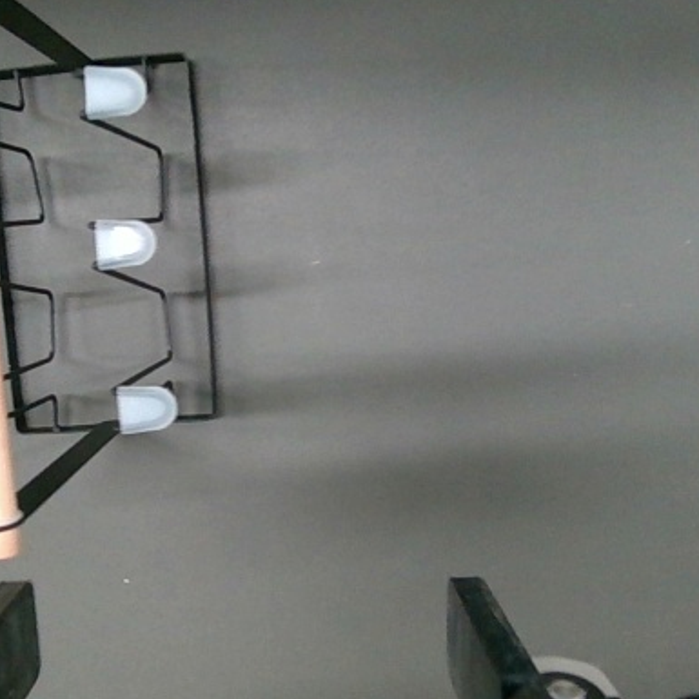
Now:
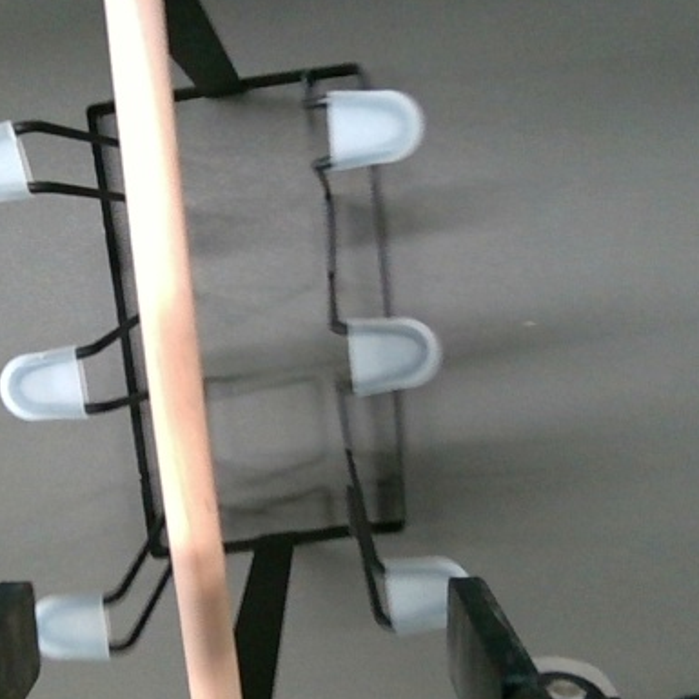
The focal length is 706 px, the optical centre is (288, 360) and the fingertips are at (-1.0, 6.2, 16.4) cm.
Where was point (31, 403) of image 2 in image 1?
out of view
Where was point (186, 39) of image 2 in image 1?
[30, 29]
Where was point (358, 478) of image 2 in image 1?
[179, 378]
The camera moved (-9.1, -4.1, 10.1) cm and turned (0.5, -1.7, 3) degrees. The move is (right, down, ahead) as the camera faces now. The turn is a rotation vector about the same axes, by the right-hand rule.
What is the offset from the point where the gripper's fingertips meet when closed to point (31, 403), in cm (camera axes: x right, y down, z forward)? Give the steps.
Same point in image 1: out of view, so can't triangulate
Depth ≈ 20.0 cm
Right of the camera = (x - centre x) × depth / focal length = (31 - 288) × 20.0 / 706 = -7.3 cm
Down from the camera = (y - centre y) × depth / focal length = (403 - 360) × 20.0 / 706 = 1.2 cm
Offset = (right, down, depth) - fingertips = (-7.3, 1.2, 20.0) - (-1.0, 6.2, 16.4) = (-6.3, -5.0, 3.6) cm
Between the fingers? no
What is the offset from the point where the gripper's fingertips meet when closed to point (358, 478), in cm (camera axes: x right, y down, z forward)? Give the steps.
Same point in image 1: (179, 378)
Lens distortion: small
Without the rotation = (179, 378) rotated by (-0.5, 1.7, -3) degrees = (202, 389)
Disparity in x = 202 - 358 = -156 px
Pixels from centre = 202 - 288 = -86 px
Depth = (focal length × move right - pixels from centre × move ahead) / disparity = (706 × (-9.1) - (-86) × 10.1) / (-156) = (-6424.6 - (-868.6)) / (-156) = -5556 / (-156) = 35.6 cm
Right of the camera = (x - centre x) × depth / focal length = (358 - 288) × 35.6 / 706 = 3.5 cm
Down from the camera = (y - centre y) × depth / focal length = (478 - 360) × 35.6 / 706 = 6.0 cm
Offset = (right, down, depth) - fingertips = (3.5, 6.0, 35.6) - (-1.0, 6.2, 16.4) = (4.5, -0.2, 19.2) cm
Between the fingers? no
